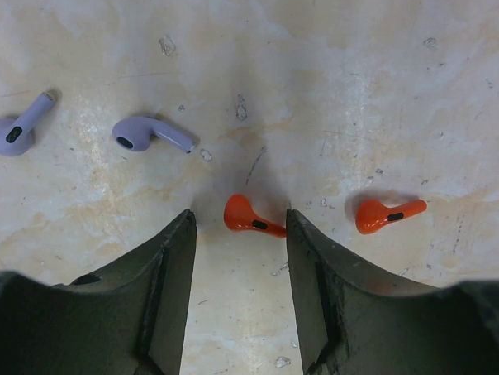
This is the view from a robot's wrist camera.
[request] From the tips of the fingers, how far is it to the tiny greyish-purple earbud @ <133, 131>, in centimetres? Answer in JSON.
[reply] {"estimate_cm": 6.1}
